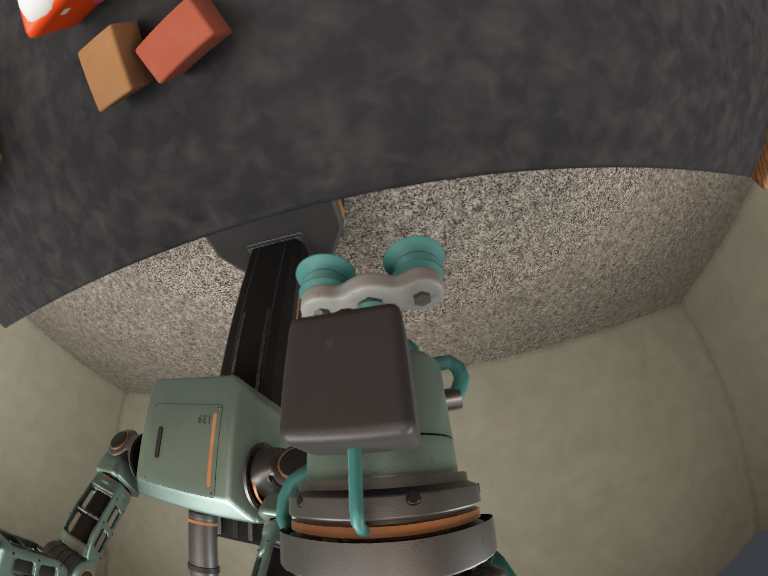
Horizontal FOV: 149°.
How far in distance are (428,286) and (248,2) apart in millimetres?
321

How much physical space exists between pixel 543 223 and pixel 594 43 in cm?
137.1

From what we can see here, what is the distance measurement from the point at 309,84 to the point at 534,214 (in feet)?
4.692

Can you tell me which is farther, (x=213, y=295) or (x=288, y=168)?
(x=213, y=295)

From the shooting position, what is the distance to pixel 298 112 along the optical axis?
27.4 centimetres

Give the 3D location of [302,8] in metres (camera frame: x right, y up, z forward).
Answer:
(-0.079, 0.271, 0.185)

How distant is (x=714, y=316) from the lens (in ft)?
6.062

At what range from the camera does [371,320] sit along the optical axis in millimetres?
74

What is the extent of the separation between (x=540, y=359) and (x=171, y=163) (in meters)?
3.049

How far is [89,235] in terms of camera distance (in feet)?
1.082

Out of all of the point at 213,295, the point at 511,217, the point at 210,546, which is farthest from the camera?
the point at 213,295

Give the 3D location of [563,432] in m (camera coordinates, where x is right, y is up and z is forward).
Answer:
(1.610, -1.296, 2.067)

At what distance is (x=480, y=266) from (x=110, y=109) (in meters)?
1.708

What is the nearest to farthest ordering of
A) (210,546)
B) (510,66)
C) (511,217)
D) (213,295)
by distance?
1. (510,66)
2. (210,546)
3. (511,217)
4. (213,295)

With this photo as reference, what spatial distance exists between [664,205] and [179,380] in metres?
2.628

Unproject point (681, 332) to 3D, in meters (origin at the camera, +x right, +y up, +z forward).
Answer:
(3.649, -0.546, 2.240)

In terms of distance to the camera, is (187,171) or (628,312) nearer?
(187,171)

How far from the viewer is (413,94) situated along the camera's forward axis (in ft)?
0.888

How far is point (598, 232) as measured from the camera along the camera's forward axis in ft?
4.891

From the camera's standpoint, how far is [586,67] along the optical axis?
22.8 centimetres

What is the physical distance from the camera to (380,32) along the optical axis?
0.214 metres

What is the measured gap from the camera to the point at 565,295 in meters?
1.975

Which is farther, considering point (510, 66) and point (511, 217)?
point (511, 217)
